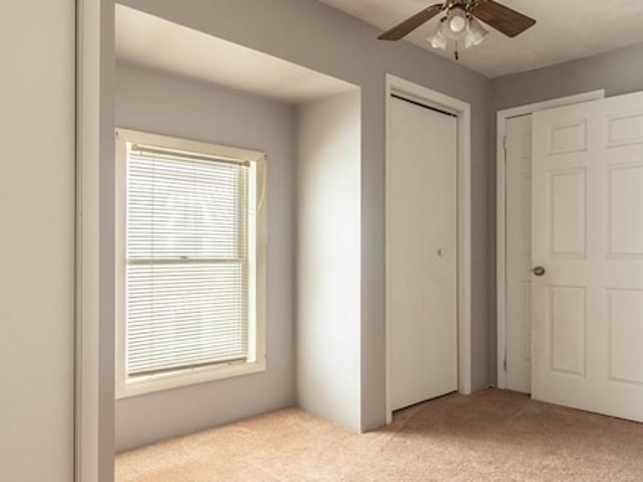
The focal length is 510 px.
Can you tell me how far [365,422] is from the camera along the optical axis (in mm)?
3081

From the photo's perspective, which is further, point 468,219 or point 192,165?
point 468,219

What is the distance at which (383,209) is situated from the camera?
3225 millimetres

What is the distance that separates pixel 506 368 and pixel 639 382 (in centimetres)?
95

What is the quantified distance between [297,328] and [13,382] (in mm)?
1951

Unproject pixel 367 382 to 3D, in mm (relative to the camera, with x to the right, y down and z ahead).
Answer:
(279, 873, 3102)

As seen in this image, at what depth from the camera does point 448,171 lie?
12.6 feet

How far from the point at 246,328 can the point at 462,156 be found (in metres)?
2.08

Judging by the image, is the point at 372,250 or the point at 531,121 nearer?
the point at 372,250

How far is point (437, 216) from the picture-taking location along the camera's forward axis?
3762mm

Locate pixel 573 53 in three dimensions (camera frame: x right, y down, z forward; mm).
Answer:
(1766, -1317, 3606)

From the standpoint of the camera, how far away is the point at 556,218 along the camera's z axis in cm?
366

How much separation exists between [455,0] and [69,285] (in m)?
2.14

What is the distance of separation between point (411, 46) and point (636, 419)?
285cm

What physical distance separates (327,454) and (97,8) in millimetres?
2396

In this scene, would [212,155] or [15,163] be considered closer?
[15,163]

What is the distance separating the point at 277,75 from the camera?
295 cm

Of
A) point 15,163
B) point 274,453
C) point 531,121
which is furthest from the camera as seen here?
point 531,121

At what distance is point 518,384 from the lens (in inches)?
156

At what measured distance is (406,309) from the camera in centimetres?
352

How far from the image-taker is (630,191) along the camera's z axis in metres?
3.35

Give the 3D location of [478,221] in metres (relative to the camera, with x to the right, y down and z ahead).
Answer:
(1.24, -0.16, 4.03)

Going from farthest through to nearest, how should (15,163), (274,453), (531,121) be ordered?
(531,121) > (274,453) > (15,163)
